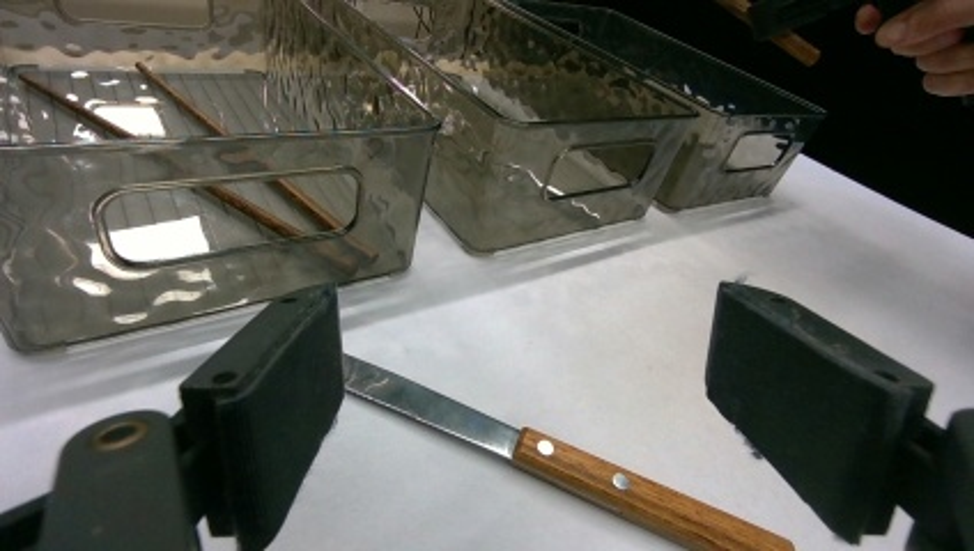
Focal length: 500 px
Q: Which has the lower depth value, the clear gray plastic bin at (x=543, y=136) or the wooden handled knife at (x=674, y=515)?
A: The nearer to the camera, of the clear gray plastic bin at (x=543, y=136) and the wooden handled knife at (x=674, y=515), is the wooden handled knife.
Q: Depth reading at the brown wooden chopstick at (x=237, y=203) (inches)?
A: The camera is separated from the brown wooden chopstick at (x=237, y=203) by 9.6 inches.
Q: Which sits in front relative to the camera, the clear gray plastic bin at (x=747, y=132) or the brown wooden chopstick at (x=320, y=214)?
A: The clear gray plastic bin at (x=747, y=132) and the brown wooden chopstick at (x=320, y=214) differ in depth, and the closer of them is the brown wooden chopstick.
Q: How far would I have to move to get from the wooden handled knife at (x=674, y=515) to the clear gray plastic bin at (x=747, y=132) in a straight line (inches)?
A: The direct distance between the wooden handled knife at (x=674, y=515) and the clear gray plastic bin at (x=747, y=132) works out to 11.0 inches.
